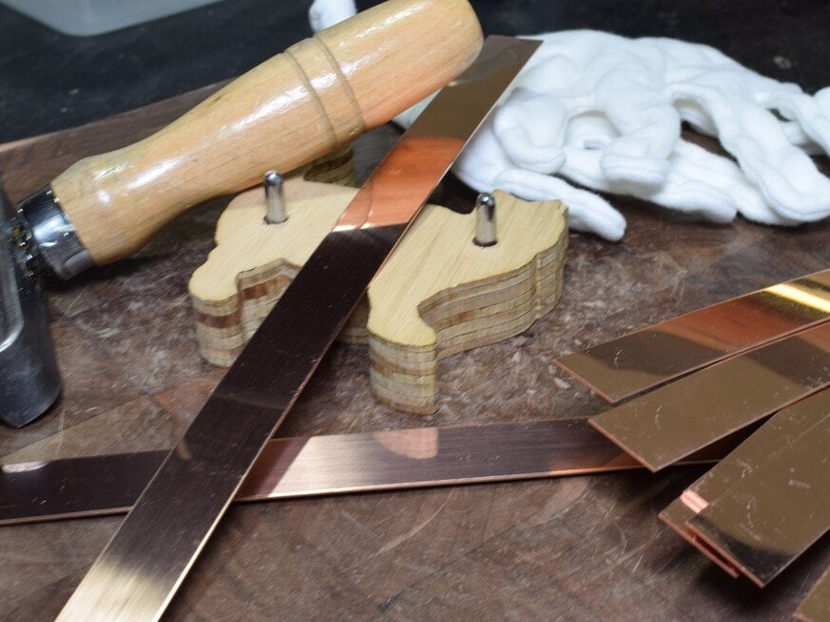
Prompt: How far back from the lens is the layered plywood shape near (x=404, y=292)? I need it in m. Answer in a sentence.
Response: The layered plywood shape near (x=404, y=292) appears at a camera distance of 0.478 meters.

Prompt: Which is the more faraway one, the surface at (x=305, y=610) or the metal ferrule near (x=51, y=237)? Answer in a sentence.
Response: Comparing how far the surface at (x=305, y=610) and the metal ferrule near (x=51, y=237) are from the camera, the farther is the metal ferrule near (x=51, y=237).

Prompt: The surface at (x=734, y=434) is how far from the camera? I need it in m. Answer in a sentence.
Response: The surface at (x=734, y=434) has a depth from the camera of 0.451 meters.

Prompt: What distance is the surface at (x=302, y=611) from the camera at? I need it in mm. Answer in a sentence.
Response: Relative to the camera, the surface at (x=302, y=611) sits at a depth of 424 millimeters.

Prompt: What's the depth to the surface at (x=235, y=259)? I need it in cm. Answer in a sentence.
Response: The surface at (x=235, y=259) sits 49.5 centimeters from the camera.

